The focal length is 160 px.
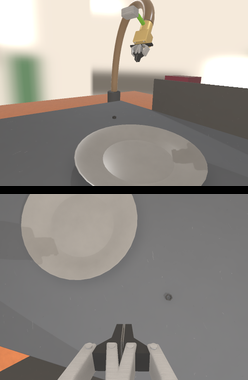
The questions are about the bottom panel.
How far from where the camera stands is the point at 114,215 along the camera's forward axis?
0.35 meters

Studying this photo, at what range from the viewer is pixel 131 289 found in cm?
34.6

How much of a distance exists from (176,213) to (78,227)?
8.79 inches

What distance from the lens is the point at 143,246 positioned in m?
0.35

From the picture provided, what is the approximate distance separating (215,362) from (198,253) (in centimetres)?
23.3

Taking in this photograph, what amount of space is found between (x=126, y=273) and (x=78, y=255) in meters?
0.12

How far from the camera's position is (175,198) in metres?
0.34

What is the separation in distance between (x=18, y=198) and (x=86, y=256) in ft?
0.73

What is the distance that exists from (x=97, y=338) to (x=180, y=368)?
18.9 centimetres

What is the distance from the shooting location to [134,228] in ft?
1.08

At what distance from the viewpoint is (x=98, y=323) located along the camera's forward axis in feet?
1.15

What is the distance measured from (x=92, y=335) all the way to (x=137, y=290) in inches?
5.60

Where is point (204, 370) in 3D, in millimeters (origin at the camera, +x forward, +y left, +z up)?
(317, -167, -174)

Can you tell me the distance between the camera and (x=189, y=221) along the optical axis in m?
0.34

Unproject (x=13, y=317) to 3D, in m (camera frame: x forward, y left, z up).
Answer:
(0.376, 0.254, -0.069)

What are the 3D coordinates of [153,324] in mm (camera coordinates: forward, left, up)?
(335, -64, -82)

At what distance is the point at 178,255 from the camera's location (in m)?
0.34

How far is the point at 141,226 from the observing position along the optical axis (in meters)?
0.35

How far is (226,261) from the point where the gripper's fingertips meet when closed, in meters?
0.31
